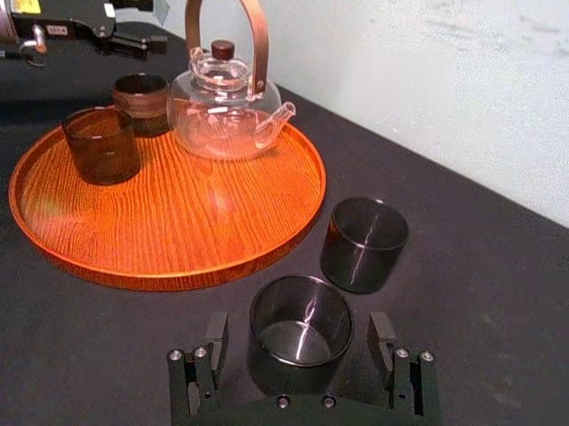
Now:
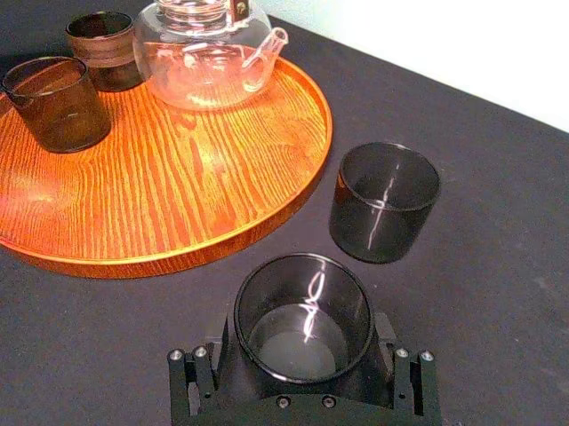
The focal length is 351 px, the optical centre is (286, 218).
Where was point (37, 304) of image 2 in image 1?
[77, 307]
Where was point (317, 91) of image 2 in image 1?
[315, 152]
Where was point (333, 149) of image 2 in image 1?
[326, 200]
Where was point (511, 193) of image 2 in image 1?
[467, 246]
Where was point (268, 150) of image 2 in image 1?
[272, 196]
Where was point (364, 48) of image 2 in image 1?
[354, 119]
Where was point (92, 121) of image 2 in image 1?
[125, 160]
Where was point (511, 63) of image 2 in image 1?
[470, 144]
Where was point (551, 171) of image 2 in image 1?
[499, 231]
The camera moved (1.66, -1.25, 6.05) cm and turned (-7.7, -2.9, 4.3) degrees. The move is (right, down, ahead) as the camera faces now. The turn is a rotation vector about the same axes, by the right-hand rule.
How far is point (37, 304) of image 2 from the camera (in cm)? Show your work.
Same point in image 1: (77, 307)
Lens distortion: small
With the camera's turn undone = (77, 307) rotated by (7.7, 2.9, -4.3) degrees = (111, 270)
Parallax in x = 111 − 37 = 74 px
Pixels from centre = 111 − 286 = -175 px
Depth = (focal length × move right − pixels from centre × move ahead) / parallax = (351 × 1.66 − (-175) × 6.05) / 74 = (582.66 − (-1058.75)) / 74 = 1641.41 / 74 = 22.2 cm
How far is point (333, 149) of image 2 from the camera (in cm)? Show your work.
Same point in image 1: (326, 200)
Lens distortion: small
With the camera's turn undone = (326, 200) rotated by (7.7, 2.9, -4.3) degrees = (342, 148)
Parallax in x = 342 − 333 = 9 px, too small to triangulate
Estimated depth ≈ 32.6 cm
